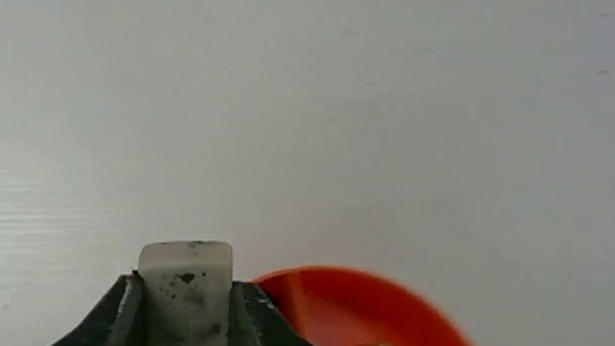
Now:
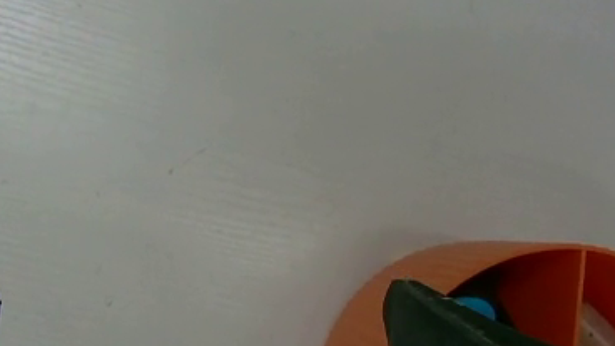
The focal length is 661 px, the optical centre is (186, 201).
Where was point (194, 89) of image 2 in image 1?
[35, 224]
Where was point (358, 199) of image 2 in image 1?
hidden
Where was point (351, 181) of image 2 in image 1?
hidden
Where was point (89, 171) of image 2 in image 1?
out of view
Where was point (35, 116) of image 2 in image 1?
out of view
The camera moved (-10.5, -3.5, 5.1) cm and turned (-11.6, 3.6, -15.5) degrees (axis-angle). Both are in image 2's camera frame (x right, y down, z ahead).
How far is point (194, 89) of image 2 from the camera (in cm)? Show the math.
In image 1: (35, 224)
Lens distortion: small
Without the rotation = (35, 224) rotated by (11.6, -3.6, 15.5) degrees = (5, 41)
Parallax in x = 5 - 194 = -189 px
Pixels from centre = 5 - 186 = -181 px
Depth = (focal length * move right - pixels from centre * move ahead) / parallax = (661 * (-10.5) - (-181) * 5.1) / (-189) = (-6940.5 - (-923.1)) / (-189) = -6017.4 / (-189) = 31.8 cm
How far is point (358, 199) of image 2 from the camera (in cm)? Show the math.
In image 1: hidden, so can't triangulate
Depth: about 32.3 cm
